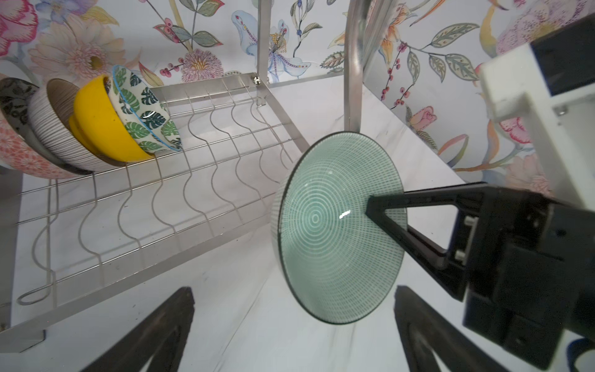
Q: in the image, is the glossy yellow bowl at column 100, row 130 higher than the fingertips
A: Yes.
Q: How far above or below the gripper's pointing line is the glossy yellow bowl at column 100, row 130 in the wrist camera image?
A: Up 2.8 centimeters.
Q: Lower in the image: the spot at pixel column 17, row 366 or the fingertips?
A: The spot at pixel column 17, row 366.
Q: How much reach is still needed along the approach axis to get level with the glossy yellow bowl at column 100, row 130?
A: 17.7 centimeters.
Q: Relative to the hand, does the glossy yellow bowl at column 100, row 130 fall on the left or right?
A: Left.
